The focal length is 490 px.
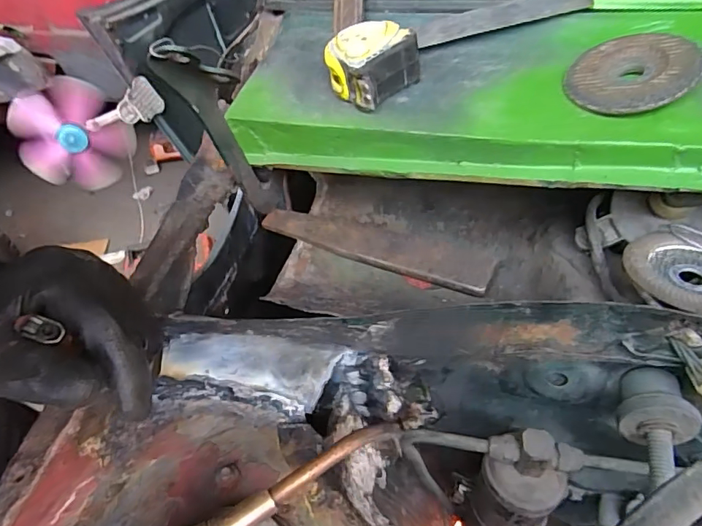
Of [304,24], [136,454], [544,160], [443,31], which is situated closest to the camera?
[136,454]

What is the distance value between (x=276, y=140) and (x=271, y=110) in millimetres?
25

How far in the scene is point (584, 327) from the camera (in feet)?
1.007

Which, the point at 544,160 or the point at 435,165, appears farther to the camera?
the point at 435,165

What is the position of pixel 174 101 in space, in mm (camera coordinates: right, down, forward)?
(-551, -504, 1551)

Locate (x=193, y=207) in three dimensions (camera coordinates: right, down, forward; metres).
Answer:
(-0.130, -0.046, 0.407)

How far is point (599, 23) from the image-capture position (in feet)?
1.248

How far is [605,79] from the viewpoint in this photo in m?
0.345

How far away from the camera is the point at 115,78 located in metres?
1.752

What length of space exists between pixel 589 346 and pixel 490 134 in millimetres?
156

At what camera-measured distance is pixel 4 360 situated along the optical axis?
8.93 inches

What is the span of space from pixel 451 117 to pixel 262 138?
165 millimetres

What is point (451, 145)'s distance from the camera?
1.167ft

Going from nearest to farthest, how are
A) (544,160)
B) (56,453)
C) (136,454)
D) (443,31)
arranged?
1. (56,453)
2. (136,454)
3. (544,160)
4. (443,31)

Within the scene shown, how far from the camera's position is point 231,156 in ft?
1.264

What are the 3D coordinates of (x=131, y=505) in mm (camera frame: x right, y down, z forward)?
(-126, 140, 277)

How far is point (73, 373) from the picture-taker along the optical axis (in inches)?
8.80

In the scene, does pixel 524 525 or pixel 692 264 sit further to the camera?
pixel 524 525

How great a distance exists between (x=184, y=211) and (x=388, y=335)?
200 millimetres

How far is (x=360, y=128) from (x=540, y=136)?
0.131 meters

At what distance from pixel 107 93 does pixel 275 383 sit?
1.798 m

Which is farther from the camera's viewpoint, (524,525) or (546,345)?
(524,525)

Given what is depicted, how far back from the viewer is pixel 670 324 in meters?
0.287
